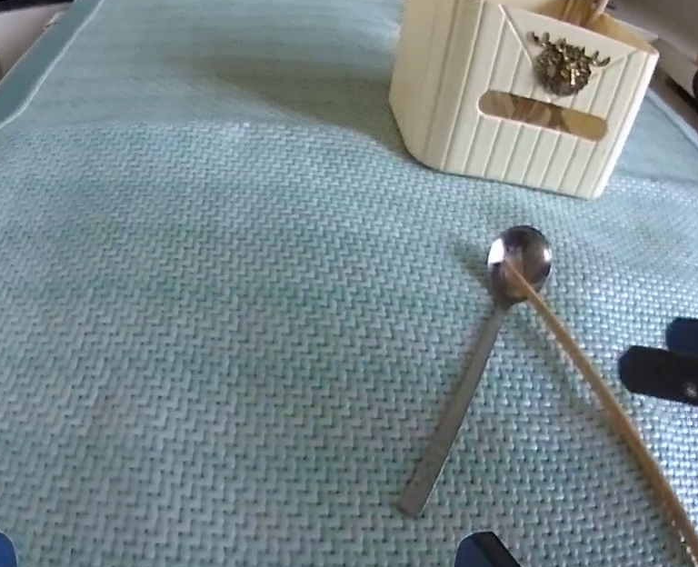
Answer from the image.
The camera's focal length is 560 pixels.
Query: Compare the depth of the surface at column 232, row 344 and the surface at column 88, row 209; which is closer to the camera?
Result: The surface at column 232, row 344, it seems.
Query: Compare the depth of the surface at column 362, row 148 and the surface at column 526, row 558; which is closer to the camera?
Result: The surface at column 526, row 558, it seems.
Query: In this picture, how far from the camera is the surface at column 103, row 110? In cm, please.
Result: 38.2 cm or so.
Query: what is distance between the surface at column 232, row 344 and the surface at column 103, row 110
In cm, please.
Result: That's roughly 24.9 cm.
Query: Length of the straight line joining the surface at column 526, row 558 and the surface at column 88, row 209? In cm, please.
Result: Close to 28.5 cm.
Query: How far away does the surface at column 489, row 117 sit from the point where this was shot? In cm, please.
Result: Close to 34.8 cm.
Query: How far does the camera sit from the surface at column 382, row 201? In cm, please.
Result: Close to 34.3 cm.
